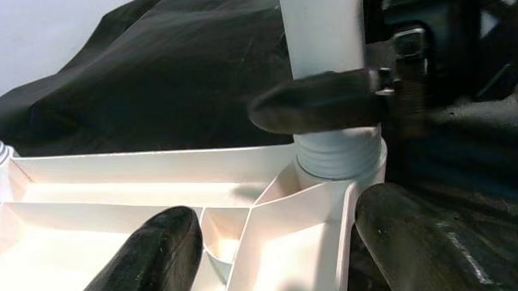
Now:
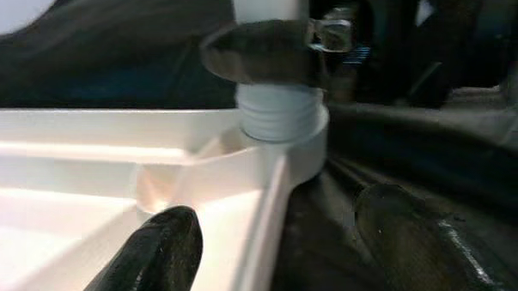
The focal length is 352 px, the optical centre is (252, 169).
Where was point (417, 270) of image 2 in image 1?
on the gripper
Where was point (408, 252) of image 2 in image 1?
on the gripper
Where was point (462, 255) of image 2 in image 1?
on the gripper
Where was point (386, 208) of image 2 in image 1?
on the gripper
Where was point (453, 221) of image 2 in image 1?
on the gripper
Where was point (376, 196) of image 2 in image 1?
on the gripper
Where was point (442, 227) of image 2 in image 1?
on the gripper
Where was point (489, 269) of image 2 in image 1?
on the gripper
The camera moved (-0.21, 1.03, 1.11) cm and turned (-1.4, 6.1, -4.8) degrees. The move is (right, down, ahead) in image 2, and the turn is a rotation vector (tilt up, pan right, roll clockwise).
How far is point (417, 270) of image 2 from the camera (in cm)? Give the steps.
Same point in image 1: it moves with the camera, so can't triangulate
Estimated depth ≈ 7.4 cm
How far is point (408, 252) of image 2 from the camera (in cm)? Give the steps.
Same point in image 1: it moves with the camera, so can't triangulate
Estimated depth ≈ 7.7 cm
